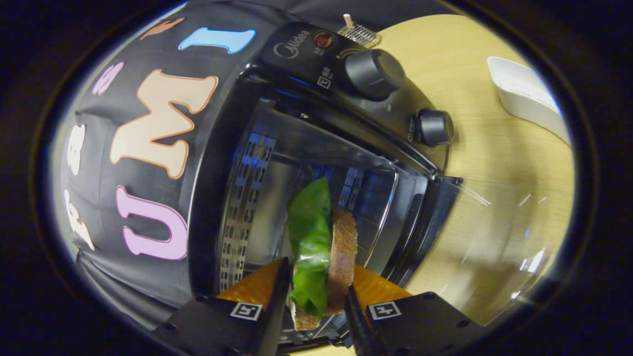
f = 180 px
Q1. What depth would a depth sensor at the camera report for point (246, 297)? Tell me briefly.
A1. In camera coordinates, point (246, 297) has a depth of 6.8 centimetres.

Q2. Now find how far the black toaster oven at (303, 56) is from point (337, 259). Use a full sentence.
A2. Measured point to point, point (337, 259) and the black toaster oven at (303, 56) are 12.1 centimetres apart.

Q3. Not the pixel distance, the real one: how far is point (465, 186) from point (246, 297)? Use a full sentence.
A3. The direct distance between point (465, 186) and point (246, 297) works out to 20.1 centimetres.

Q4. Please report the distance between the lens and the black toaster oven at (303, 56). Use a full sentence.
A4. The camera sees the black toaster oven at (303, 56) at a depth of 6.5 centimetres.

Q5. Depth of point (375, 306) from the viewer? Tell me briefly.
A5. The picture puts point (375, 306) at a depth of 5.7 centimetres.

